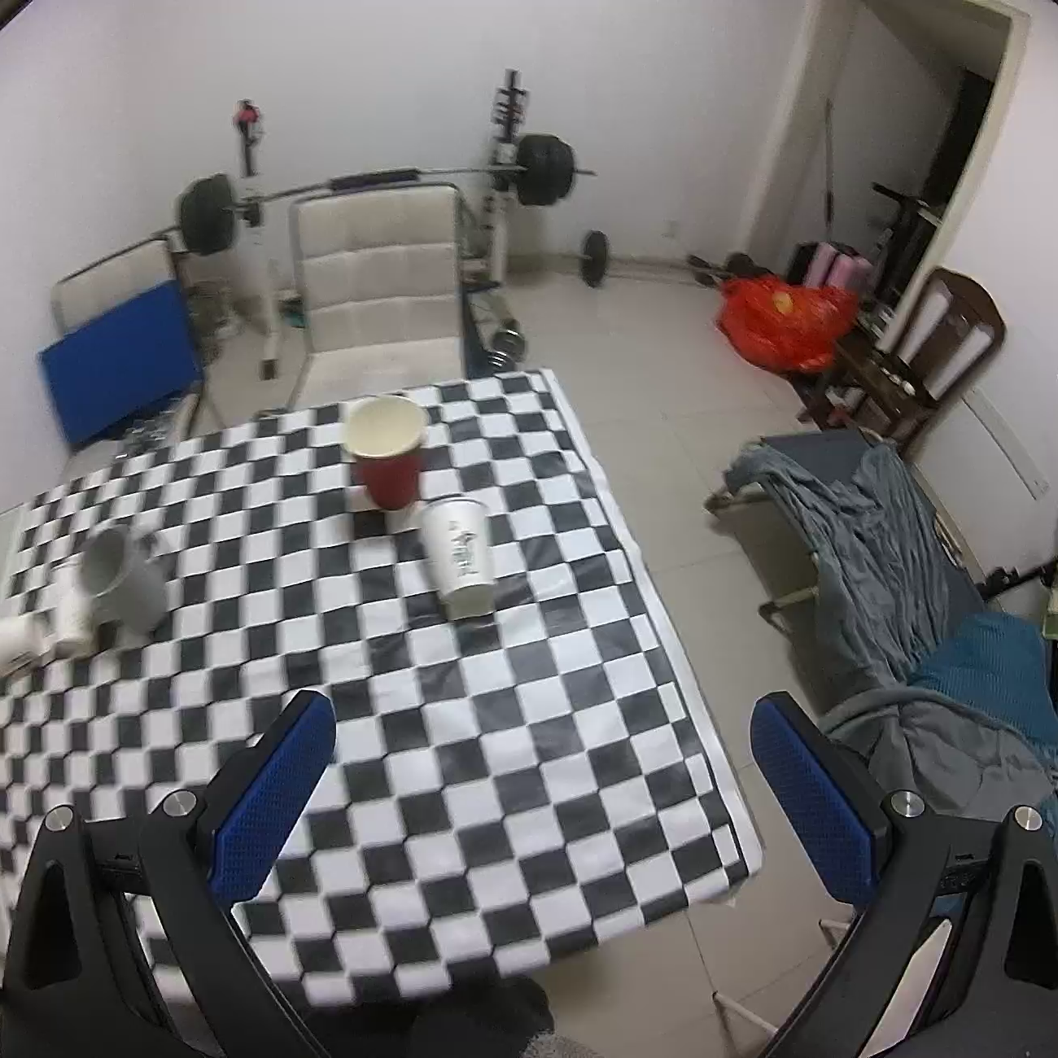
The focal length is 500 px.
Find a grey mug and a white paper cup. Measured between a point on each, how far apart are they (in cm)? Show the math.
Grey mug: at (122, 578), depth: about 37.2 cm
White paper cup: at (452, 526), depth: about 48.5 cm
Gap in the image plane: about 33.6 cm
Depth gap = 48.5 - 37.2 = 11.3 cm
Total distance = sqrt(gap in the image plane^2 + depth gap^2) = sqrt(33.6^2 + 11.3^2) = 35.4 cm
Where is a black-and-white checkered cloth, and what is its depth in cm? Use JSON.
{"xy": [529, 791], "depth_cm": 42.3}
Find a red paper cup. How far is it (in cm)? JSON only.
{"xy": [384, 427], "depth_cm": 48.9}
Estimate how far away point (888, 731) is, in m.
0.957
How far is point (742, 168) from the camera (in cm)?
203.1
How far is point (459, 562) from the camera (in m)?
0.477
